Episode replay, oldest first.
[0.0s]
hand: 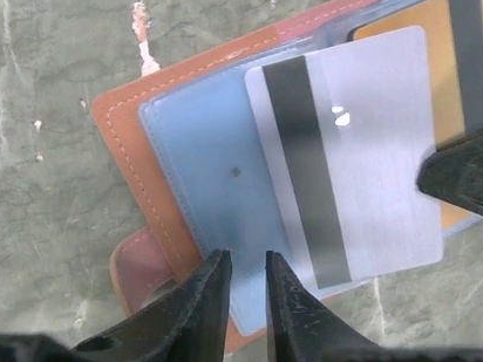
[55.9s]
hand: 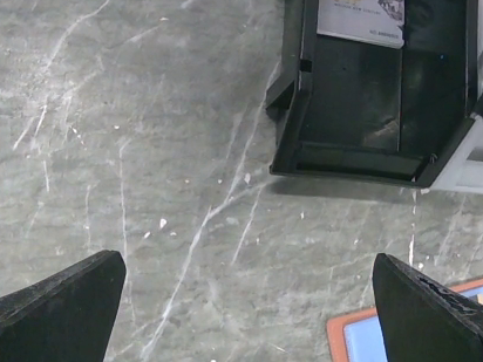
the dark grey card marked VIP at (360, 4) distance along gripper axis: 11 in
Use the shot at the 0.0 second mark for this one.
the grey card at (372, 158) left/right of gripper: Right
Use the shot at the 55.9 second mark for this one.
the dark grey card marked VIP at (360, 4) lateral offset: Right: 3 in
